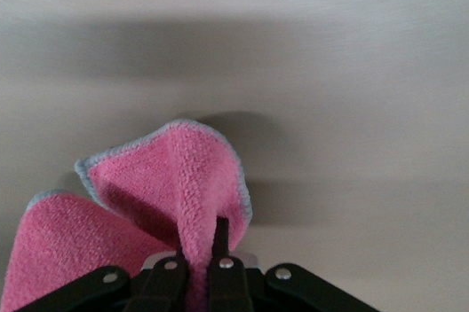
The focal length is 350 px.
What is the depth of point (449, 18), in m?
0.156
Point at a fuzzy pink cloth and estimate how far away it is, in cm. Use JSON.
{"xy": [166, 184], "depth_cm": 15.8}
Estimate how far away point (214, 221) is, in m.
0.133
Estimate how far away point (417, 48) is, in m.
0.161
